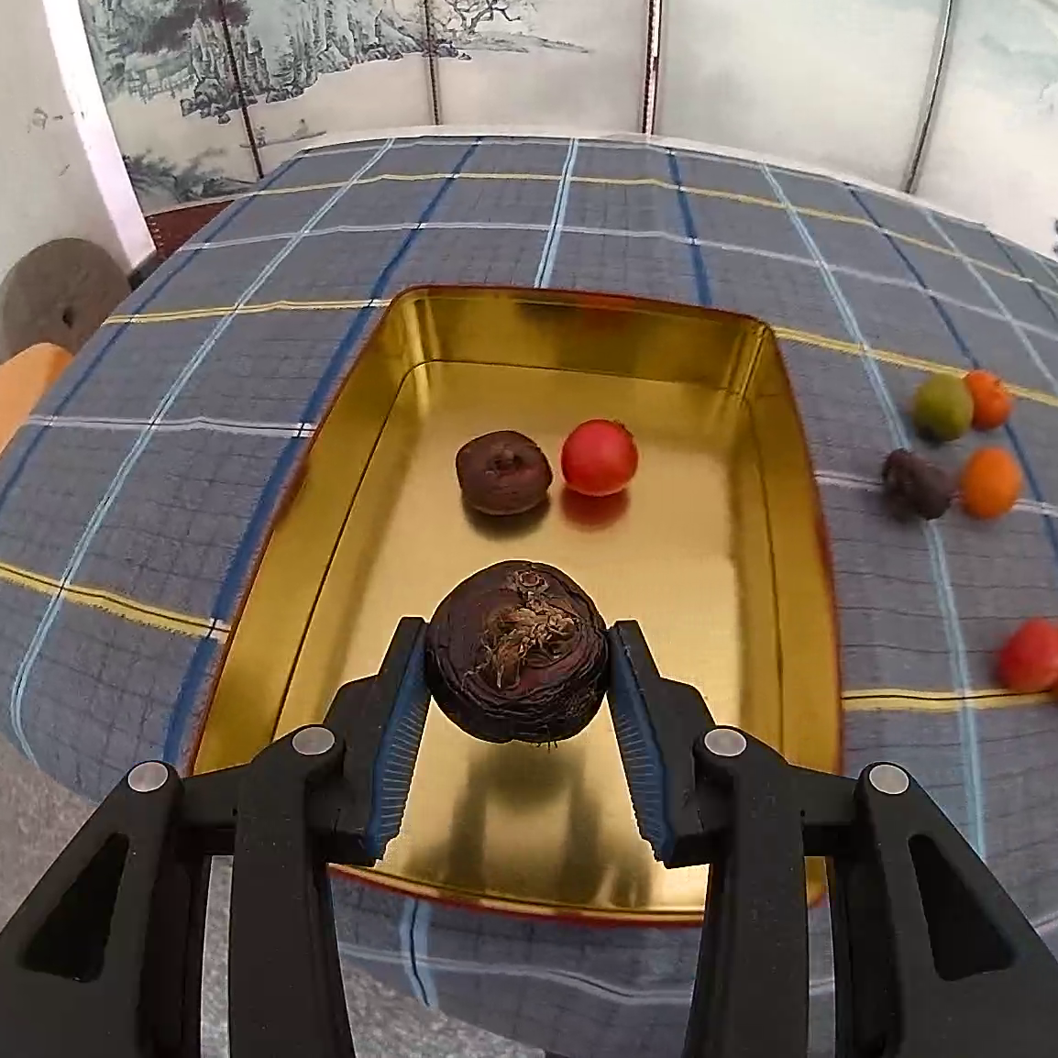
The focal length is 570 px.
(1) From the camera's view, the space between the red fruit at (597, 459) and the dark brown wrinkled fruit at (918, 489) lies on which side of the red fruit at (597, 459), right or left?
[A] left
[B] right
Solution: [B]
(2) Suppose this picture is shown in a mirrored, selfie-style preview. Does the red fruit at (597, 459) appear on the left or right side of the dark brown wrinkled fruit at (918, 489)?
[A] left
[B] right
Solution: [B]
